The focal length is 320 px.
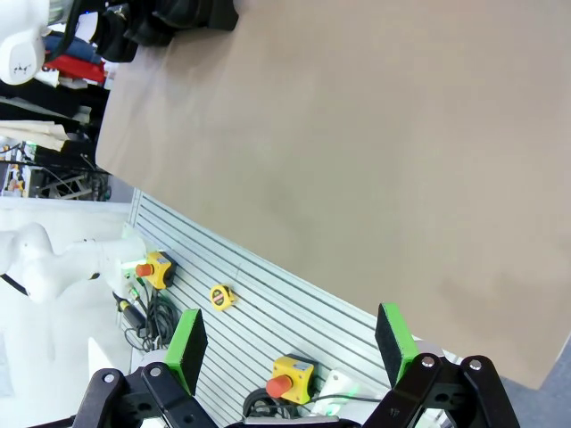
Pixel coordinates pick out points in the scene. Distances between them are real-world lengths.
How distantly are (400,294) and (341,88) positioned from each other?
29.3cm

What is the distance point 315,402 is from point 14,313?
1937 millimetres

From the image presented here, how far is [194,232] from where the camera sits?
2.681 feet

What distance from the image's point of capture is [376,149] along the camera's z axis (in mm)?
405

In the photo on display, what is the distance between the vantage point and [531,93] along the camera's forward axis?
285 millimetres

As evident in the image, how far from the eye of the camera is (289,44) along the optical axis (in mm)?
485

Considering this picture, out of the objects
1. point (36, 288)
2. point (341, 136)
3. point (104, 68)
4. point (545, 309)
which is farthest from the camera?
point (104, 68)

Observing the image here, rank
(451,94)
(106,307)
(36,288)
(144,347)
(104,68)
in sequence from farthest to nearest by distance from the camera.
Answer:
(106,307) → (104,68) → (144,347) → (36,288) → (451,94)

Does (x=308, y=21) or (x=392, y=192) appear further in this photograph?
(x=308, y=21)

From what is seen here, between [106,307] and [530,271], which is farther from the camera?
[106,307]

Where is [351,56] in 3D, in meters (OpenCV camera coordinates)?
(0.097, -0.238, 0.424)

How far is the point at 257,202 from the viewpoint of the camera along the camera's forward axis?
1.703 ft

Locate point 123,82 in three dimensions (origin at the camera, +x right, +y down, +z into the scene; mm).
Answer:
(-475, -410, 821)

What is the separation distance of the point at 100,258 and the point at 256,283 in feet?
1.56

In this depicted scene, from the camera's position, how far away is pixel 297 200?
1.561 feet

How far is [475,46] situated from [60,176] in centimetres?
372.7

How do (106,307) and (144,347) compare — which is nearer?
(144,347)

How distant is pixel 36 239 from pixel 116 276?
270 millimetres

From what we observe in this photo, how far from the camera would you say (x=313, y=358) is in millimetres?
608

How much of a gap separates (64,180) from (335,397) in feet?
11.55

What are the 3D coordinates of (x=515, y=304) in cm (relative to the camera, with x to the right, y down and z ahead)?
(26.9, 9.7, 30.1)

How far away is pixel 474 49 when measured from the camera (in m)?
0.32

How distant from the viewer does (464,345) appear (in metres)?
0.33
